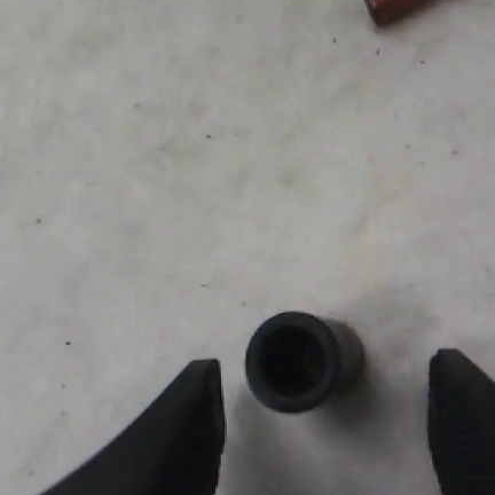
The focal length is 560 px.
From the image, the width of the sleeve near x=296, y=361 is estimated at 2cm.
The straight-line distance between the bench near x=126, y=170 and the sleeve near x=296, y=361 is 7cm.
